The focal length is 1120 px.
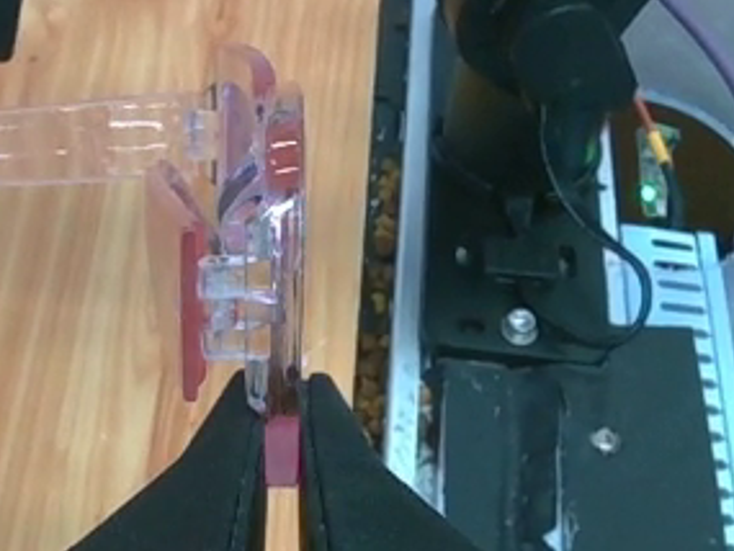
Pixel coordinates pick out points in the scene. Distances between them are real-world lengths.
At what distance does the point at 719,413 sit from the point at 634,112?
5.96 inches

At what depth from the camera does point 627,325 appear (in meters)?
0.431

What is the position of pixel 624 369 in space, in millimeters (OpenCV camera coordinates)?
(94, 34, 418)

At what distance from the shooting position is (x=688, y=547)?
0.379 m

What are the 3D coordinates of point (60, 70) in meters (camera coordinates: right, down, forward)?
(-0.136, -0.090, 0.481)

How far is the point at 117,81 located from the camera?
48.2 centimetres

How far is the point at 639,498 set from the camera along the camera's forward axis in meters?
0.388

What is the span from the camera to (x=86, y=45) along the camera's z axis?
493 mm

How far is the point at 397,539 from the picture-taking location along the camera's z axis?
90 mm

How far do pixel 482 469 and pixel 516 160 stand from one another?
11.7 centimetres

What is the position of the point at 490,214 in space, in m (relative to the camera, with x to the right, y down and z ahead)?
(0.048, -0.024, 0.446)

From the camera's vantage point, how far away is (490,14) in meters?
0.360

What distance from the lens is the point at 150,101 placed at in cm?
47.4

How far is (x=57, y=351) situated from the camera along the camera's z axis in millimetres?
399

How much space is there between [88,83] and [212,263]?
0.383 metres
